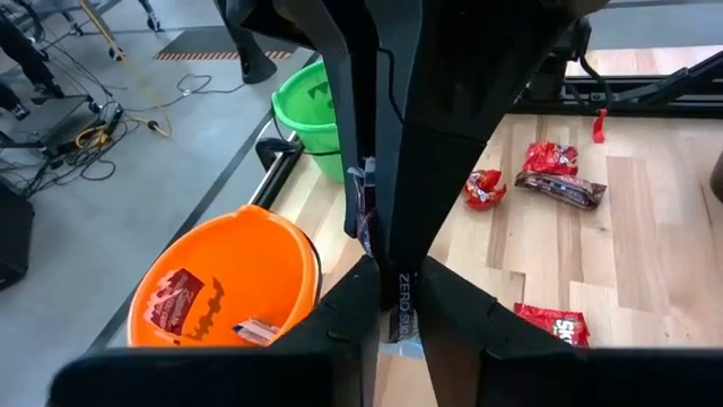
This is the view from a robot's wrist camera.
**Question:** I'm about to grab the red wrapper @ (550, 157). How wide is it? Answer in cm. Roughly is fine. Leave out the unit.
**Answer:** 6

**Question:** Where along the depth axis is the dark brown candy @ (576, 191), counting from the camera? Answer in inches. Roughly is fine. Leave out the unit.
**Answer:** 17

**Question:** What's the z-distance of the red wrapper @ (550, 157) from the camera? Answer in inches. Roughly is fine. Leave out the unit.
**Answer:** 18

